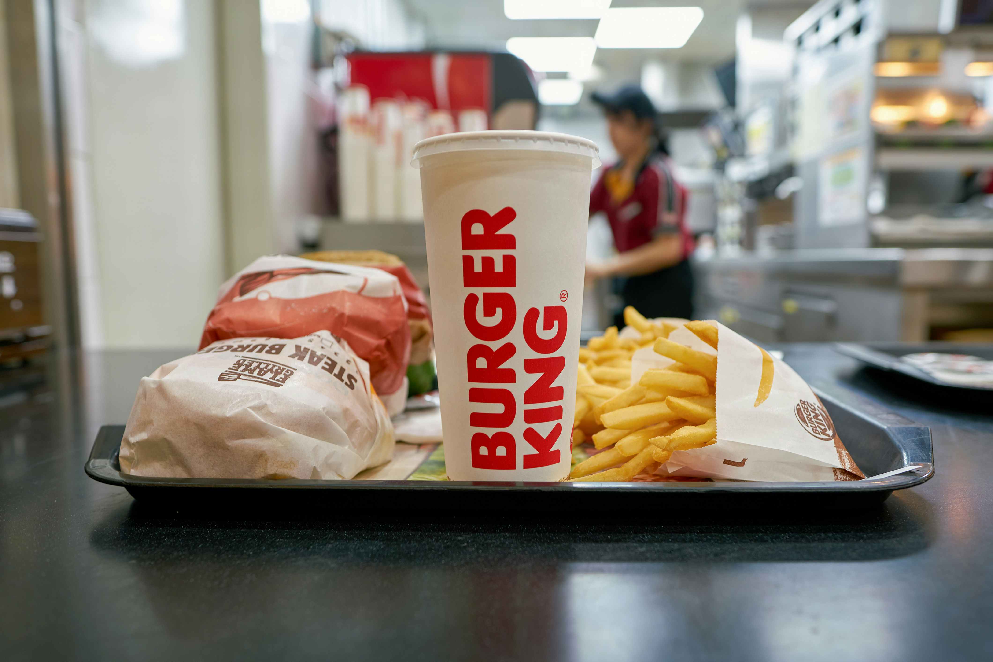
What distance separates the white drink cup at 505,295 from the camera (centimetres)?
40.4cm.
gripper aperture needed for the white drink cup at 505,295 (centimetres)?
7.7cm.
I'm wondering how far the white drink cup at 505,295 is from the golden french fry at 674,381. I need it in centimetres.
10.3cm.
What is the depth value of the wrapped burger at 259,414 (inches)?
15.4in.
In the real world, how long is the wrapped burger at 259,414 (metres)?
0.129m.
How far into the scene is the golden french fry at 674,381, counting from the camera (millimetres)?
425mm.
